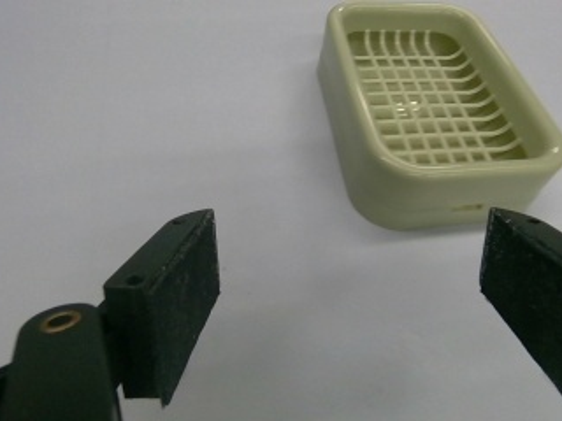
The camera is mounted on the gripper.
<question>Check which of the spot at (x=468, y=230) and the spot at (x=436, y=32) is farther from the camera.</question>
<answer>The spot at (x=436, y=32)</answer>
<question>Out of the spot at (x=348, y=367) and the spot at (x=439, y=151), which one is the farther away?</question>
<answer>The spot at (x=439, y=151)</answer>
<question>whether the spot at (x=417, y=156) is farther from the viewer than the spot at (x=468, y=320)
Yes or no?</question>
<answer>Yes</answer>
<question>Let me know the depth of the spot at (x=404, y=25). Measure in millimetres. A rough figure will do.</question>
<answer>Roughly 204 millimetres</answer>
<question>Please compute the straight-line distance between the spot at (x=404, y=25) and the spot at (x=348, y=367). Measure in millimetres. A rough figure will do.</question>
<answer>Roughly 179 millimetres</answer>
